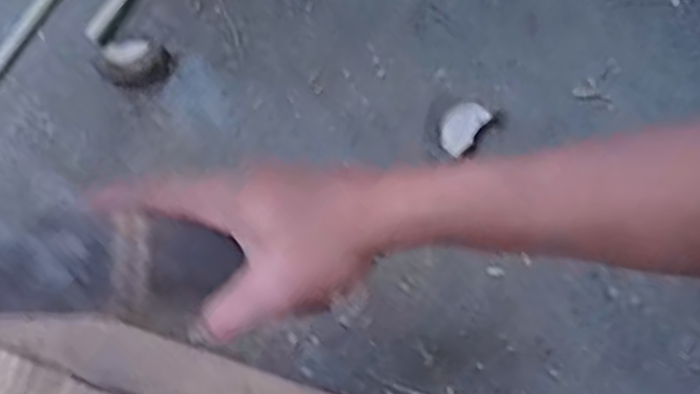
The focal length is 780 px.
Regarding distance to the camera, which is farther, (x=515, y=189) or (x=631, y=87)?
(x=631, y=87)

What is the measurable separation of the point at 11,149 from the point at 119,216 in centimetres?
39.5

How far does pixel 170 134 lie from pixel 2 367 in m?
0.251

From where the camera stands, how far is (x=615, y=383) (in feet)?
2.172

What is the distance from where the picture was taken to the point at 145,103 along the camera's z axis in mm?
734

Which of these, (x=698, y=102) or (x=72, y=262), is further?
(x=698, y=102)

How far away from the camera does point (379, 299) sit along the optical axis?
2.232 feet

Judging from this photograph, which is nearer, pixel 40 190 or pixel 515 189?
pixel 515 189

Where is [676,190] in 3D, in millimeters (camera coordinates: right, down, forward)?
(163, -3, 391)

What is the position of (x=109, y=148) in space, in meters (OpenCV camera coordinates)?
(-0.223, -0.045, 0.720)

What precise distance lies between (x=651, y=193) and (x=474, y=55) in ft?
1.195

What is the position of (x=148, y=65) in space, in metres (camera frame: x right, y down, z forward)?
(-0.188, -0.123, 0.725)

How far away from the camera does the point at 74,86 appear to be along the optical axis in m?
0.732

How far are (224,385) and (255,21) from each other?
0.344 meters

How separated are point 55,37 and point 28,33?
0.099 feet

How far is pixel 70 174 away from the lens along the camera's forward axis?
0.716m

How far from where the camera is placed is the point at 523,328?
0.676 meters

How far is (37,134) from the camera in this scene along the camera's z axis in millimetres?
727

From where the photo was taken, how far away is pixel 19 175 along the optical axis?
2.353ft

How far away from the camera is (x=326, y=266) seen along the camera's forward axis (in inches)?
15.35

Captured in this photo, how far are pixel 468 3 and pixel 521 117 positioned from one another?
0.126 metres
